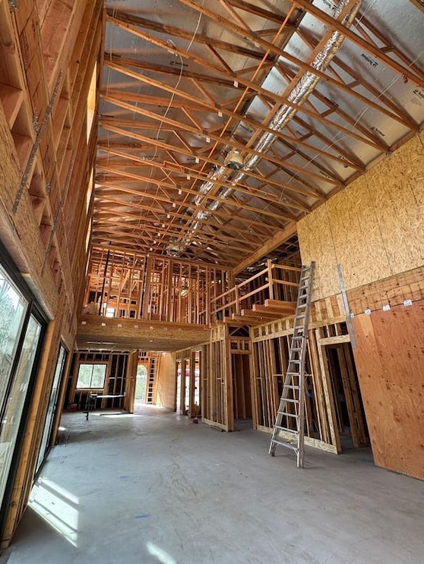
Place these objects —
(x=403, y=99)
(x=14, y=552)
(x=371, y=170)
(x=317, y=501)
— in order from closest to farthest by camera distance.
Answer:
(x=14, y=552) → (x=317, y=501) → (x=403, y=99) → (x=371, y=170)

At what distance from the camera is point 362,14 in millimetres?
3597

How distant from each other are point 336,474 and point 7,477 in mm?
4455

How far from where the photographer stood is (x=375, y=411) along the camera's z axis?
4.81 m

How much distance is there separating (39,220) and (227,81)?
4101mm

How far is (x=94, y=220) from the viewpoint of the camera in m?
7.75

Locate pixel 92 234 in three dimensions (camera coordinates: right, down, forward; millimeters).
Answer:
(-3722, -1459, 8064)

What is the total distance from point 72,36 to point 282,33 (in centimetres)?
343

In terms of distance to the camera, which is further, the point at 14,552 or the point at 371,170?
the point at 371,170

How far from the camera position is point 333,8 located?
3.45m

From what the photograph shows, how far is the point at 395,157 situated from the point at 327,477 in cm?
568

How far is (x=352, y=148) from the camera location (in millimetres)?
5488

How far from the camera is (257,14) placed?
11.5 ft

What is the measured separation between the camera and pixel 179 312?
932 cm

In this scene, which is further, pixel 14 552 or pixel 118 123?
pixel 118 123

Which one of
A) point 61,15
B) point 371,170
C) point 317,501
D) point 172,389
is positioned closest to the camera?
point 61,15

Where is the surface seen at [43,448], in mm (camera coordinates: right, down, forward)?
(-2991, 2957, 4635)

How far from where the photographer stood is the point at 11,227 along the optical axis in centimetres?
137

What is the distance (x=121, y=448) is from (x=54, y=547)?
140 inches

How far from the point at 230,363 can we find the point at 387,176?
605cm

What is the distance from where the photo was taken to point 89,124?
11.8 feet

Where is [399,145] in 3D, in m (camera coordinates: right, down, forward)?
(3.51, -2.58, 5.12)

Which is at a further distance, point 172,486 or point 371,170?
point 371,170
